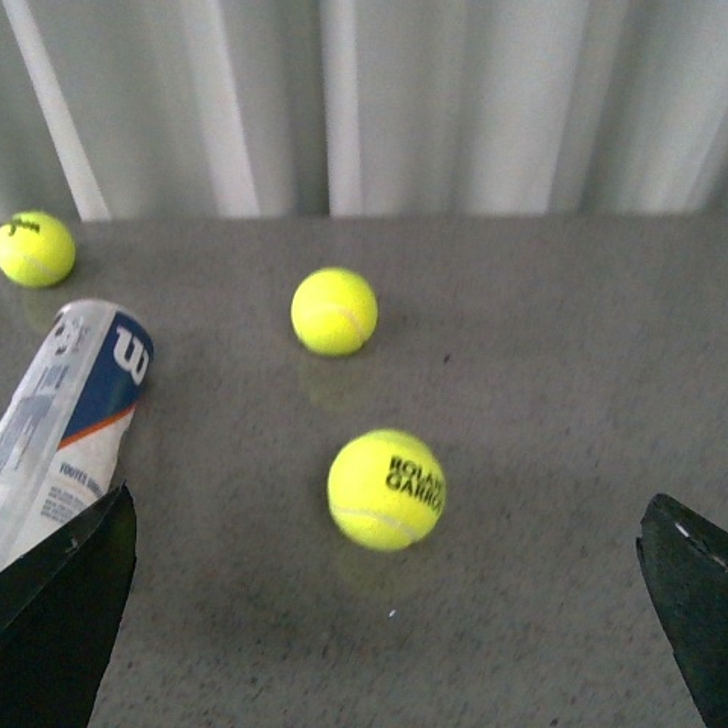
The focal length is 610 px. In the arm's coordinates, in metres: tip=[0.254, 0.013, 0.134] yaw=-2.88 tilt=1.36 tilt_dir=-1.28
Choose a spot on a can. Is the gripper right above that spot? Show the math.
Can: pixel (40, 433)
Where the gripper would land: below the image
Gap right in the image ≈ -0.192 m
Gap up in the image ≈ 0.173 m
Image right, in the arm's axes = (cos(yaw), sin(yaw)) = (cos(-2.88), sin(-2.88)) = (-0.966, -0.259)
Image up, in the arm's axes = (-sin(yaw), cos(yaw)) = (0.259, -0.966)
Move = gap right × image right + gap up × image up = -0.192 × (-0.966, -0.259) + 0.173 × (0.259, -0.966) = (0.230, -0.117) m
Target = tip + move = (0.254, 0.013) + (0.230, -0.117) = (0.484, -0.104) m
Distance to move = √(0.230² + (-0.117)²) = 0.258 m
Lined up (within 0.02 m)? 0.258 ≥ 0.02, so no
